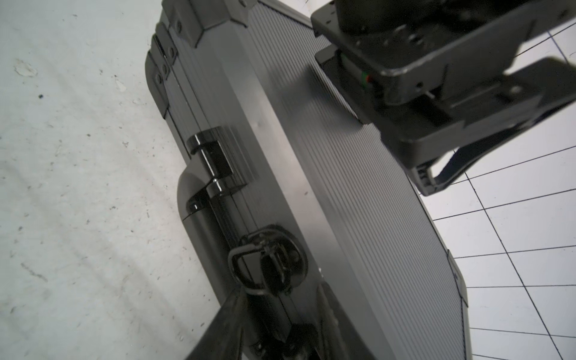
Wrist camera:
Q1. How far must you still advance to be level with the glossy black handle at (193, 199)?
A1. Only counting the approach direction, the glossy black handle at (193, 199) is forward of the fingertip plane by 50 mm.

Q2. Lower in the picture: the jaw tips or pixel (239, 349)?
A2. In the picture, pixel (239, 349) appears lower than the jaw tips.

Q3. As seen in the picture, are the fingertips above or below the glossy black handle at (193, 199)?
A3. The fingertips appear below the glossy black handle at (193, 199) in the picture.

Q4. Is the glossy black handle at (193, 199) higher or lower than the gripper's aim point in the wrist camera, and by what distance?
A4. Measured in the wrist cam image, the glossy black handle at (193, 199)'s vertical distance from the end effector's aim line is 18 mm up.

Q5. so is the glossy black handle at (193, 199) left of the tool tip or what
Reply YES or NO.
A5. YES

